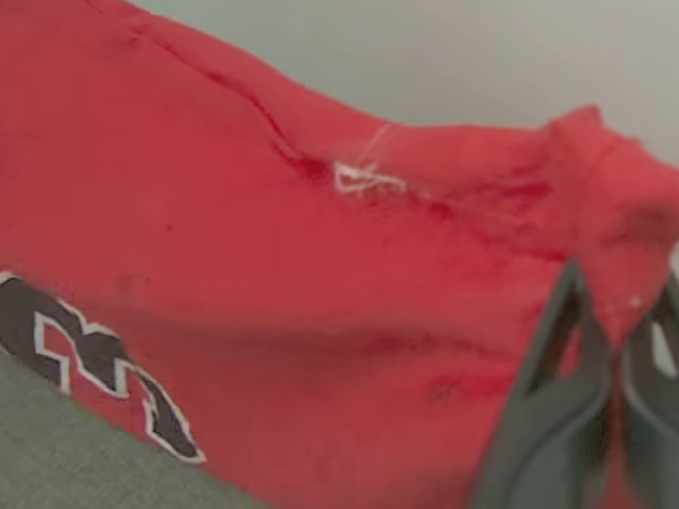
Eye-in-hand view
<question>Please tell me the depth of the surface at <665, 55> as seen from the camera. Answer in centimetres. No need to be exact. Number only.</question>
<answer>32</answer>
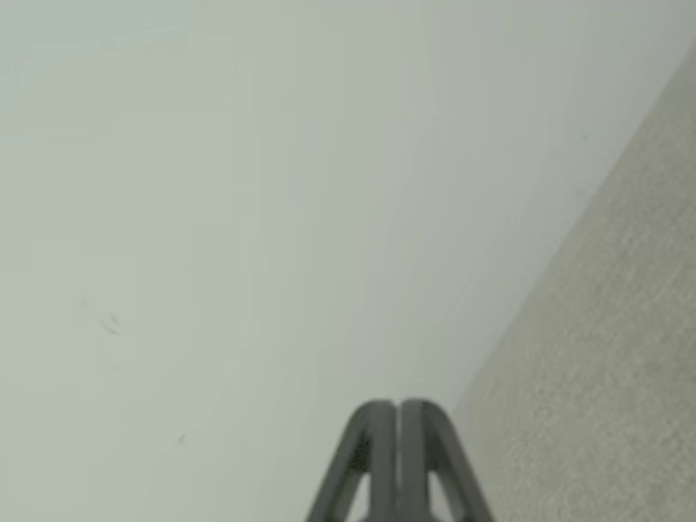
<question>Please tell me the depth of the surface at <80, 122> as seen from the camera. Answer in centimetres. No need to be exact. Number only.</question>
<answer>62</answer>
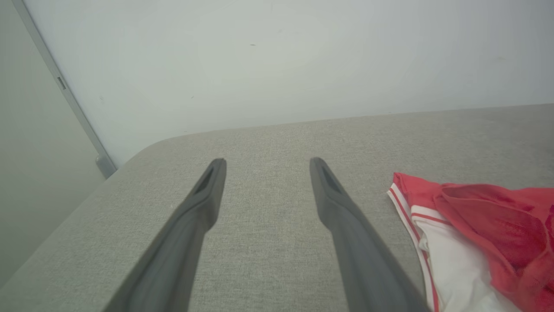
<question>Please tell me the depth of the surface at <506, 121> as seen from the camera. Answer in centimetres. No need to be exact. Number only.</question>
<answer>36</answer>
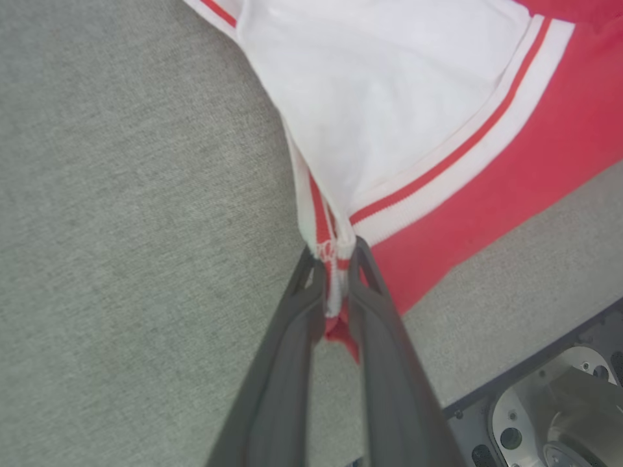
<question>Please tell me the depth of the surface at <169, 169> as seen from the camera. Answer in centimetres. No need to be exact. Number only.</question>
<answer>15</answer>
